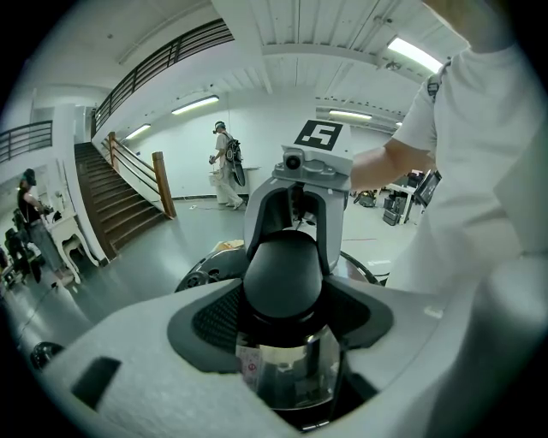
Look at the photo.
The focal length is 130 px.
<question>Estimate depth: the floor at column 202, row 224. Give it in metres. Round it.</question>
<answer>2.0 metres</answer>
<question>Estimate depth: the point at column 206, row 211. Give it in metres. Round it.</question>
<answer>2.5 metres</answer>
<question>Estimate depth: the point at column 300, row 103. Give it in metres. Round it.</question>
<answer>2.2 metres</answer>
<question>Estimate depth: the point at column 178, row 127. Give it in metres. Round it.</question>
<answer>2.5 metres</answer>
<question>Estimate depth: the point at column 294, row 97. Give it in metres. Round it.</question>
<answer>2.2 metres</answer>
